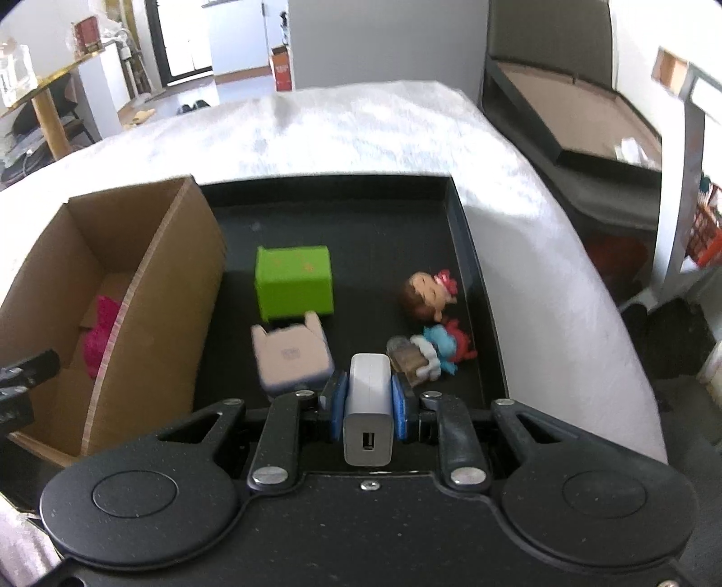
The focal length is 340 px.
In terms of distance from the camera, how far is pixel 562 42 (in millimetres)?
485

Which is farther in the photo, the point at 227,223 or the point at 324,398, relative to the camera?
the point at 227,223

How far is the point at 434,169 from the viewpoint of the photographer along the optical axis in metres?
0.344

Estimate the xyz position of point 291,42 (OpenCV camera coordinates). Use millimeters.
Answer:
(-317, -1023, 1043)

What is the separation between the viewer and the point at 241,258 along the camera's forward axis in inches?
10.12

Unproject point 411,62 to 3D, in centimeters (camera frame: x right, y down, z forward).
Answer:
(17.9, -100.4, 118.0)

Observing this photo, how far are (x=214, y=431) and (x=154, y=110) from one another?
2.604 metres

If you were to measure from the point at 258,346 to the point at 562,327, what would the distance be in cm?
20.3

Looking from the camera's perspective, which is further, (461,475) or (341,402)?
(341,402)

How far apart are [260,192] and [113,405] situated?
0.228 m

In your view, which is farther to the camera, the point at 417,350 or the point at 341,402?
the point at 417,350

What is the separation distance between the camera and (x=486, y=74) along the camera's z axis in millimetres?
538

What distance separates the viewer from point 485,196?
1.016 ft

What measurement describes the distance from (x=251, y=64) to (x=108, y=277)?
245.8 centimetres

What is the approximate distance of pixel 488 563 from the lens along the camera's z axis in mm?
34

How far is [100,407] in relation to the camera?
99mm

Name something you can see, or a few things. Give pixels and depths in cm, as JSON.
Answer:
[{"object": "dark flat case", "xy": [587, 116], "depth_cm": 46.4}, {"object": "white USB charger", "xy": [367, 411], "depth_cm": 10.7}, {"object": "black tray", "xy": [361, 216], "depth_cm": 28.5}, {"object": "pale cat-eared box", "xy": [290, 361], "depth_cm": 16.4}, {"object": "green cube", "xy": [293, 286], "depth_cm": 19.2}]

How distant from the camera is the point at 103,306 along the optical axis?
0.600 ft
